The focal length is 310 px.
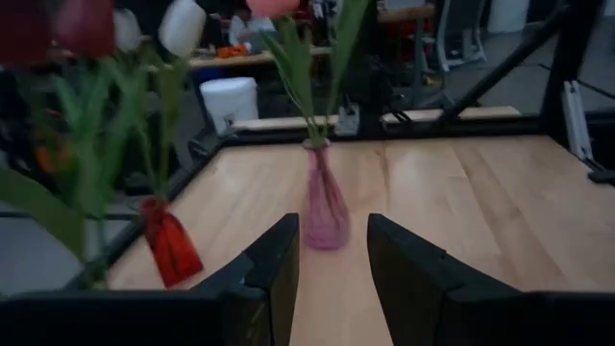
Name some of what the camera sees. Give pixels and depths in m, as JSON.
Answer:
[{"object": "pink vase", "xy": [326, 206], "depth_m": 0.402}]

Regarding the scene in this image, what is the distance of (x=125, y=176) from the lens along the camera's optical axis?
2.29m

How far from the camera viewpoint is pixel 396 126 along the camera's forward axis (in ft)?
2.36

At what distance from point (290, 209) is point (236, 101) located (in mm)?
2189

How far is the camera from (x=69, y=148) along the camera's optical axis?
0.17 metres

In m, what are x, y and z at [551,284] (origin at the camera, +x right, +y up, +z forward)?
(0.261, -0.117, 0.333)

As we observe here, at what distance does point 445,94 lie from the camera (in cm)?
296.6

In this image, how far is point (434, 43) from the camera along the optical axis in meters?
2.64

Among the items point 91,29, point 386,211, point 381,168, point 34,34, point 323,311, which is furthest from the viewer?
point 381,168

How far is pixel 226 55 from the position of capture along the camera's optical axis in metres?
2.82

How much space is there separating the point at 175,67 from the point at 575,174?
605 millimetres

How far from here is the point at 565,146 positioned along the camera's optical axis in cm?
58.2

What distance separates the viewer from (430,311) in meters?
0.06

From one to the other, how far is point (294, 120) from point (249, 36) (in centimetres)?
245.8

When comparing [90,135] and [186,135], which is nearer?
[90,135]

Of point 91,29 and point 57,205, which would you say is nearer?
point 57,205

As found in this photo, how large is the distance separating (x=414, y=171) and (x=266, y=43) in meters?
0.38

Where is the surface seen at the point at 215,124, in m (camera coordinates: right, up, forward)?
(-0.803, 0.439, 2.664)
